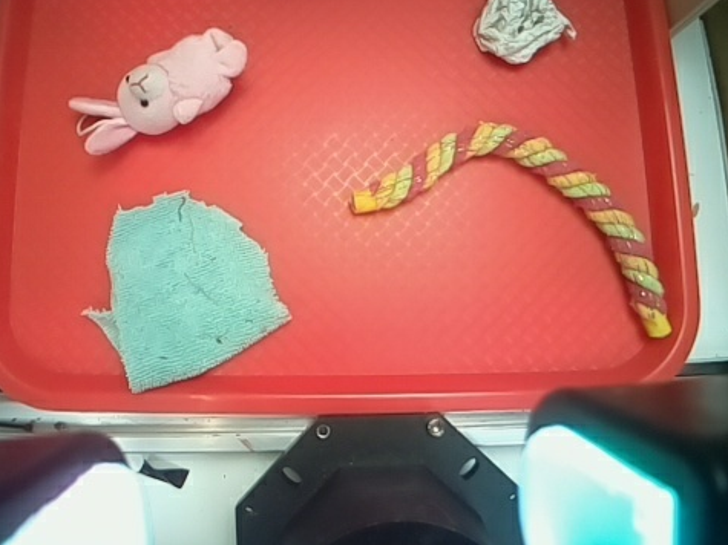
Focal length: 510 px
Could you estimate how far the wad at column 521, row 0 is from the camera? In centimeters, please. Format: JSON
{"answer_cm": 30.9}
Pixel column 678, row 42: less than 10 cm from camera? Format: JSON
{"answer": false}
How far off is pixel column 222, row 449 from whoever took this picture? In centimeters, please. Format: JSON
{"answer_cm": 29.0}
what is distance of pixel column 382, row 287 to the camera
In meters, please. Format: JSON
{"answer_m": 0.299}
